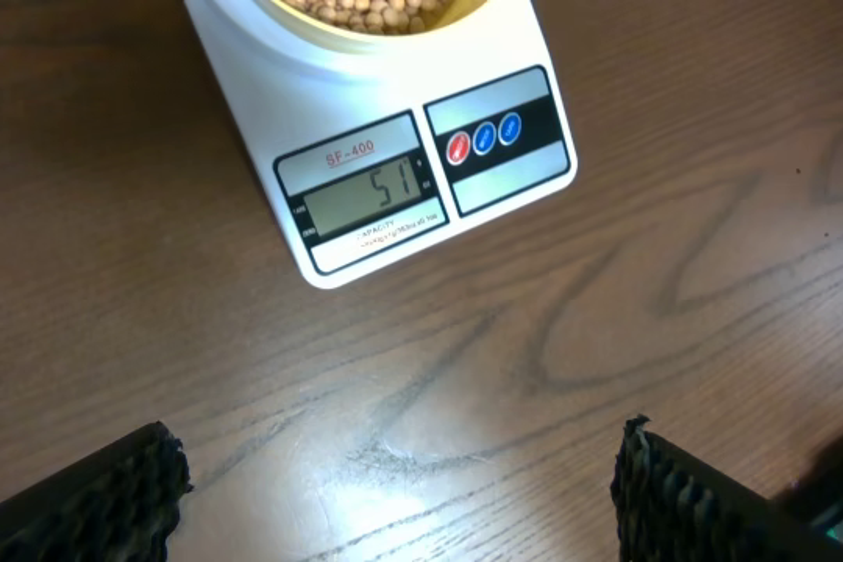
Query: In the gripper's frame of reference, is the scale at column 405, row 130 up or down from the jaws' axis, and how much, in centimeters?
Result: 3.2 up
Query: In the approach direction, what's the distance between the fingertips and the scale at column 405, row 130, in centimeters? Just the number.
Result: 16.5
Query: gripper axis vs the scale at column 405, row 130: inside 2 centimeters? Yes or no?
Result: no
